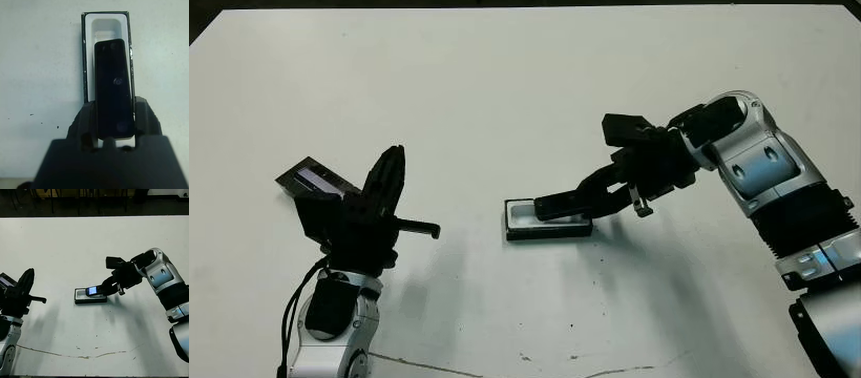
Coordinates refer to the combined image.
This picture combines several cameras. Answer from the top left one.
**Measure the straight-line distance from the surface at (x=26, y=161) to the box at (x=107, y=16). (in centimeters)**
17.0 cm

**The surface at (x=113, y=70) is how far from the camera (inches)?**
4.5 in

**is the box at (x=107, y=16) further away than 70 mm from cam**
Yes

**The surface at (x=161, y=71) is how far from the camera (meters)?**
0.149 m

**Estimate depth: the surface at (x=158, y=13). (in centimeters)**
16.3 cm

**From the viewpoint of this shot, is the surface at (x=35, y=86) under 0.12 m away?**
No

